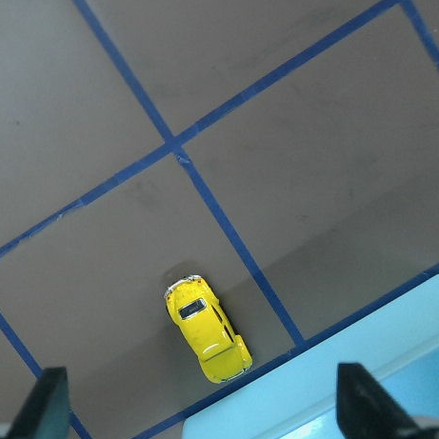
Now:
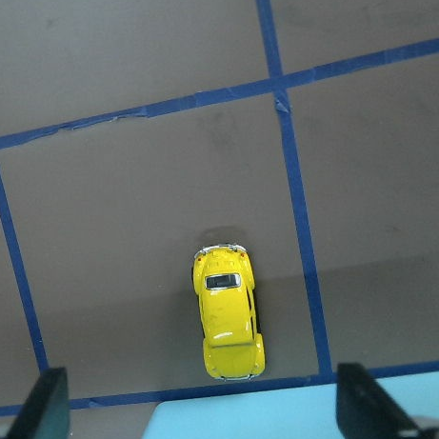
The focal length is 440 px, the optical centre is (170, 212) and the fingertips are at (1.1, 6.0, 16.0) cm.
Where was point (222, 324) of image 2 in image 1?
[204, 341]
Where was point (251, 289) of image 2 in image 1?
[217, 304]
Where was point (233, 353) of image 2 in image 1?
[223, 359]
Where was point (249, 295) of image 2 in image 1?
[217, 310]
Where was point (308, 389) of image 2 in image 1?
[292, 361]
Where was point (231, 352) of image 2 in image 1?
[221, 359]
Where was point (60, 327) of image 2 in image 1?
[82, 393]
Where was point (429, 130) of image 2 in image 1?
[296, 136]
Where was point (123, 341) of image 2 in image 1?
[136, 384]
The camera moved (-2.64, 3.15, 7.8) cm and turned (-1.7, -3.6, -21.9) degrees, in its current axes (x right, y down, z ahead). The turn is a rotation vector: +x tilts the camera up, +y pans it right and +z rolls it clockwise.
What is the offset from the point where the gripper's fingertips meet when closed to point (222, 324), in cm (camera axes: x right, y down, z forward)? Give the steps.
Same point in image 1: (204, 341)
Lens distortion: small
With the camera's turn undone = (204, 341) rotated by (1.7, 3.6, 21.9) degrees = (183, 336)
Shift in x = 183 - 222 = -39 px
Pixels from centre = 183 - 170 = 13 px
Depth = (focal length · move right - pixels from centre · move ahead) / shift = (440 · (-2.64) - 13 · 7.8) / (-39) = (-1161.6 - 101.4) / (-39) = -1263 / (-39) = 32.4 cm
Right of the camera = (x - centre x) · depth / focal length = (222 - 170) · 32.4 / 440 = 3.8 cm
Down from the camera = (y - centre y) · depth / focal length = (324 - 212) · 32.4 / 440 = 8.2 cm
From the fingertips = (right, down, depth) - fingertips = (3.8, 8.2, 32.4) - (1.1, 6.0, 16.0) = (2.7, 2.2, 16.4) cm
Would closing now pinch that exact spot? no
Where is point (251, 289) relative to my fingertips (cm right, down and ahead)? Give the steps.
Same point in image 1: (217, 304)
Lens distortion: small
With the camera's turn undone = (217, 304) rotated by (1.7, 3.6, 21.9) degrees = (209, 307)
Shift in x = 209 - 251 = -42 px
Pixels from centre = 209 - 170 = 39 px
Depth = (focal length · move right - pixels from centre · move ahead) / shift = (440 · (-2.64) - 39 · 7.8) / (-42) = (-1161.6 - 304.2) / (-42) = -1465.8 / (-42) = 34.9 cm
Right of the camera = (x - centre x) · depth / focal length = (251 - 170) · 34.9 / 440 = 6.4 cm
Down from the camera = (y - centre y) · depth / focal length = (289 - 212) · 34.9 / 440 = 6.1 cm
From the fingertips = (right, down, depth) - fingertips = (6.4, 6.1, 34.9) - (1.1, 6.0, 16.0) = (5.3, 0.1, 18.9) cm
Would closing now pinch that exact spot? no
